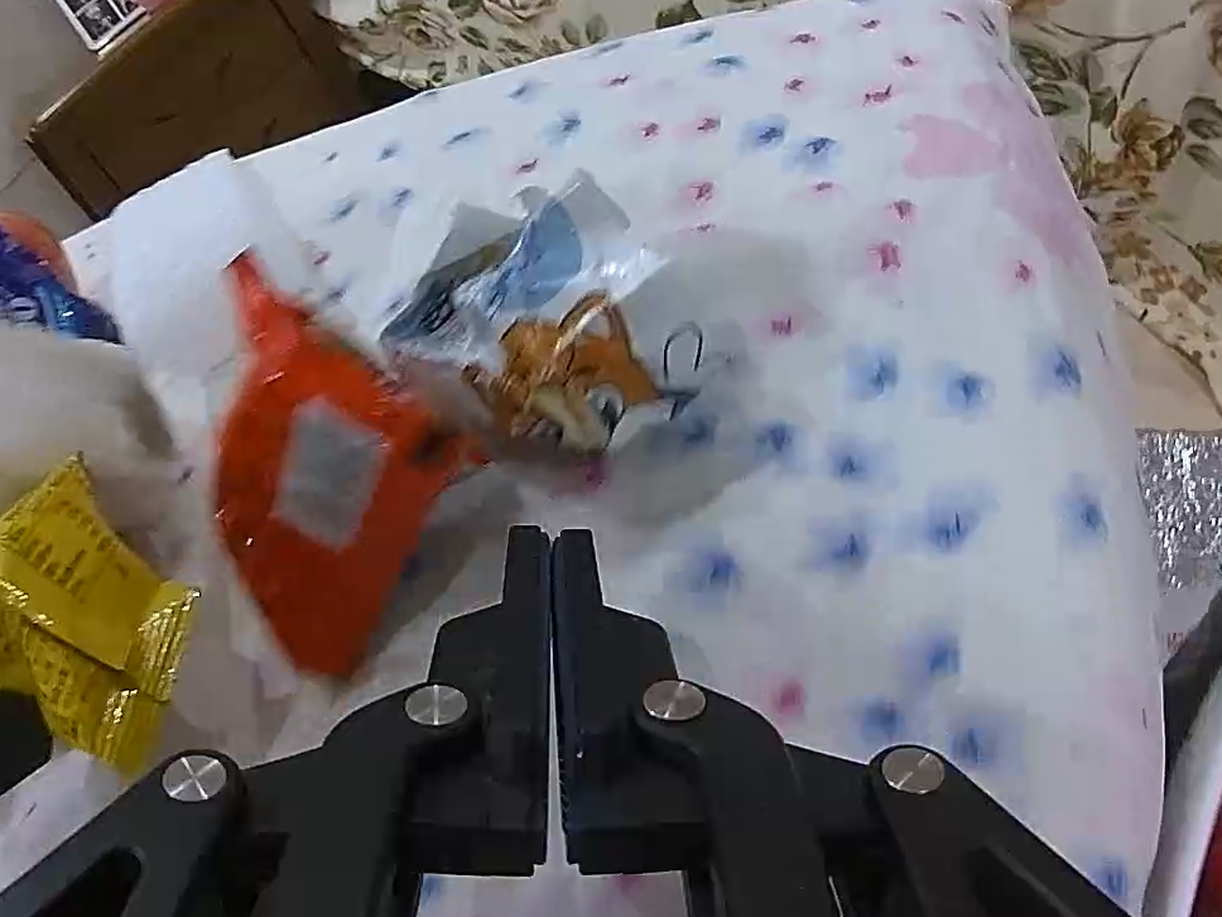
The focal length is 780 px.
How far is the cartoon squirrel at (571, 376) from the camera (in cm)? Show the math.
Real size ≈ 3.0 cm
Edges: (502, 428), (628, 334)
Apparent size = √((628 − 502)² + (428 − 334)²) = 157 px
Distance from the camera = focal length × real size / apparent size = 780 × 3.0 / 157 = 14.9 cm
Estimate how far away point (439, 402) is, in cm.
15.6
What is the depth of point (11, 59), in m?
1.208
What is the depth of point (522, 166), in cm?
24.6
